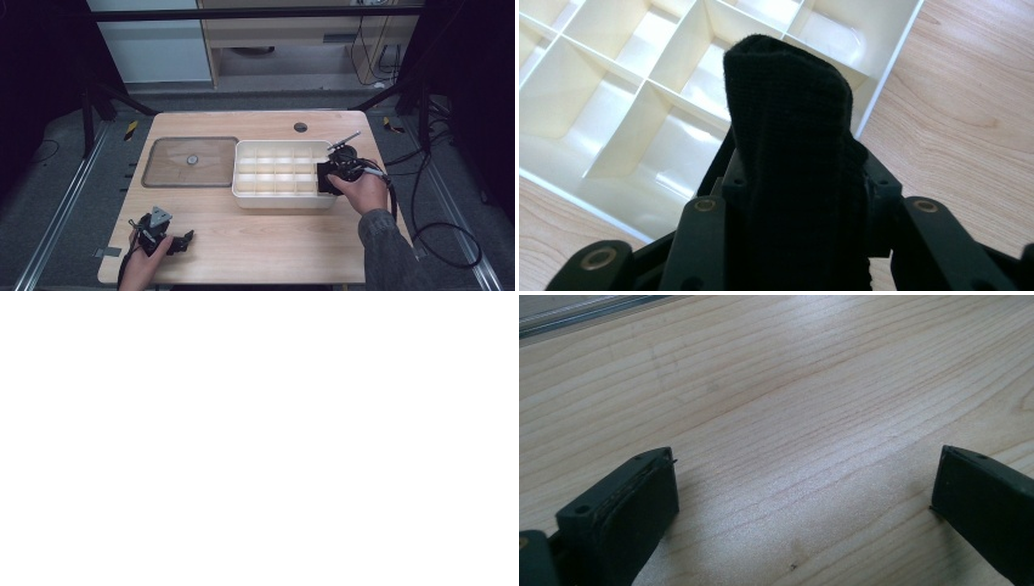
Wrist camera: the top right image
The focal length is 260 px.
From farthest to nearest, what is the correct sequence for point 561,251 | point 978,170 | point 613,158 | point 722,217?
point 978,170
point 561,251
point 613,158
point 722,217

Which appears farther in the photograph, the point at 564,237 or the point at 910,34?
the point at 910,34

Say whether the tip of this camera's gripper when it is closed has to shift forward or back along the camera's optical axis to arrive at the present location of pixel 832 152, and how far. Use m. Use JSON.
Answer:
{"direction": "back", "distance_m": 0.055}

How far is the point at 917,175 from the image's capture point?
0.198 meters

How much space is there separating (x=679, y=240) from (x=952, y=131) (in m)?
0.218

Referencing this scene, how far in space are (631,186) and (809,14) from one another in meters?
0.186

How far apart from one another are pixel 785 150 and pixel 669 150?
0.156 metres

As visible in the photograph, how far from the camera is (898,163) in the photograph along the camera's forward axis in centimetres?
19.9

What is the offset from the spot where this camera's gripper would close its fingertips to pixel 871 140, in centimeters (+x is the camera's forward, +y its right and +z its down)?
(8.8, 6.4, -1.0)

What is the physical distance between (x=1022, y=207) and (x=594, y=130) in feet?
1.057

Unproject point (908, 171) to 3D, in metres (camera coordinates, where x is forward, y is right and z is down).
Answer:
(0.198, 0.100, 0.020)

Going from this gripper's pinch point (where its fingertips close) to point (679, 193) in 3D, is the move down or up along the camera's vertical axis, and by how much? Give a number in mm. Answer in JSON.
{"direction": "down", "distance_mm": 28}

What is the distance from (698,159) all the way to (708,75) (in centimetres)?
6.4

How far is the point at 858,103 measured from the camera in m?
0.151

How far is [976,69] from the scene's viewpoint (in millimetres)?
213

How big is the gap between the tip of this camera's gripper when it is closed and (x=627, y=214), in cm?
8.4

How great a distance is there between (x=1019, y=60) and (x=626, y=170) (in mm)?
315

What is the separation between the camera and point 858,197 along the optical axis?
0.072 m

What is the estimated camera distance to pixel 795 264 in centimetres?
6.1

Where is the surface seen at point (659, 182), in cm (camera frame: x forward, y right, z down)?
(18.7, -8.3, 2.7)

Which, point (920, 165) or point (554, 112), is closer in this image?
point (554, 112)

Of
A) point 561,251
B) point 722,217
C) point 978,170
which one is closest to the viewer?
point 722,217

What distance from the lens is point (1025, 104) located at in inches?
8.28

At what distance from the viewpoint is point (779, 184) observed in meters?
0.058

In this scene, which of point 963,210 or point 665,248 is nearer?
point 665,248

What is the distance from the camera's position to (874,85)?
132 mm

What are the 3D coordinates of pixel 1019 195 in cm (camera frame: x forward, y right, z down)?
(19.9, 18.4, 3.8)
